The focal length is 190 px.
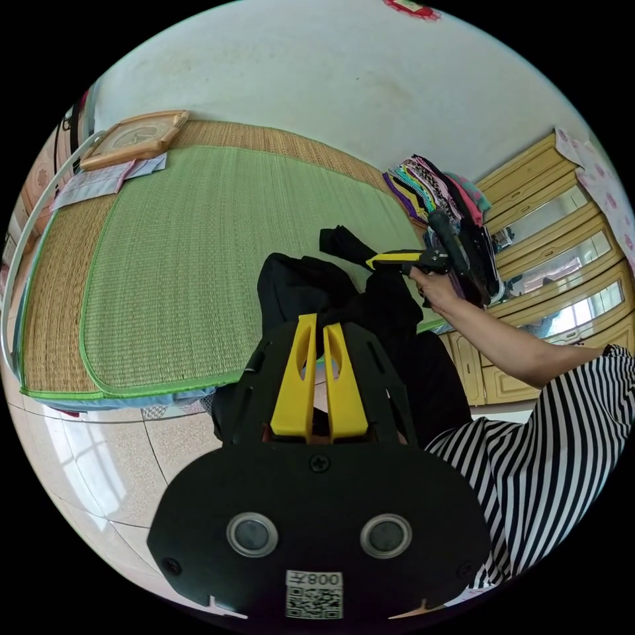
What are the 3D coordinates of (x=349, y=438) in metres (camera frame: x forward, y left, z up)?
(0.062, -0.011, -0.043)

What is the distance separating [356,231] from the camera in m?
0.611

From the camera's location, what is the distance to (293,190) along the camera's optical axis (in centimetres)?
51.8

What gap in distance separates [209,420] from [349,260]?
35.68 inches

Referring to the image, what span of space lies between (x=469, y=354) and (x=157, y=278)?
218.8 centimetres

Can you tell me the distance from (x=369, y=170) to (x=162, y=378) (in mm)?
1311

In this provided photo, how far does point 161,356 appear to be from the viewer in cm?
25.4

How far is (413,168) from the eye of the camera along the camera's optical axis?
2.593ft

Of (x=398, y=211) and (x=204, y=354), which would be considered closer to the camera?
(x=204, y=354)

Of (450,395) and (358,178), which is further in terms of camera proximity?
(358,178)

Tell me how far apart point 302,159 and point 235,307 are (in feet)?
2.317

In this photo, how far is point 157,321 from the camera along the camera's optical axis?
26.4 cm

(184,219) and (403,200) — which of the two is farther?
(403,200)

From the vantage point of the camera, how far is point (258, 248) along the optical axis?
409 millimetres

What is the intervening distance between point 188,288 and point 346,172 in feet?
2.873

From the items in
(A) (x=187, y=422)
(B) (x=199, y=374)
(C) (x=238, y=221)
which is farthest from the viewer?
(A) (x=187, y=422)

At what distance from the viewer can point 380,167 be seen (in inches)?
36.80

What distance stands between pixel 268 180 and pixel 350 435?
0.678 metres

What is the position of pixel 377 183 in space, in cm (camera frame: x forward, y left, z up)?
(85.3, -31.9, 79.1)

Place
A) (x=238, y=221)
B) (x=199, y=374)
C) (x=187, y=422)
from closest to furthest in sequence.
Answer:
(x=199, y=374) < (x=238, y=221) < (x=187, y=422)

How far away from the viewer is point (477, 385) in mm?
1381

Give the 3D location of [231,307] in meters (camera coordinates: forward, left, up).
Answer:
(0.344, 0.178, 0.032)

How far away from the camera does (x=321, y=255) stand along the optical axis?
49.4 centimetres
